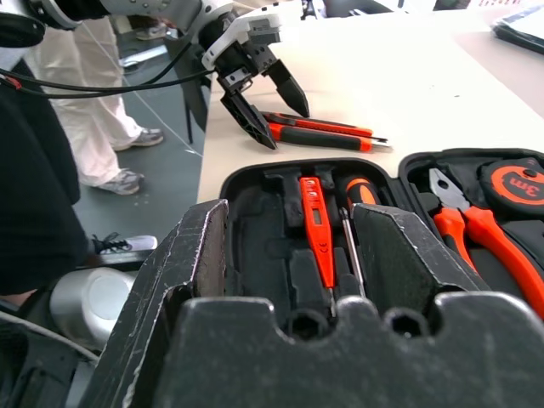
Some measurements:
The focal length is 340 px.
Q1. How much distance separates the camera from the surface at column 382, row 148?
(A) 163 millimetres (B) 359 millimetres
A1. B

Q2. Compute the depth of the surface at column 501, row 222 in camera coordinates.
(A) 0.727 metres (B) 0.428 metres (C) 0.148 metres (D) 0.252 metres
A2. D

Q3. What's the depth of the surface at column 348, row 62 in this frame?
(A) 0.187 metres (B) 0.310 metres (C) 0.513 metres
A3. C

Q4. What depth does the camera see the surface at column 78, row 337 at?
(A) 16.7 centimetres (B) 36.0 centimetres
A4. B

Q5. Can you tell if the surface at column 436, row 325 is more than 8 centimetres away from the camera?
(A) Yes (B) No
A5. B

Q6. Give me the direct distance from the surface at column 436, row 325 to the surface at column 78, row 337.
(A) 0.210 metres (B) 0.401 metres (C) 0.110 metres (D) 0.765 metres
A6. B

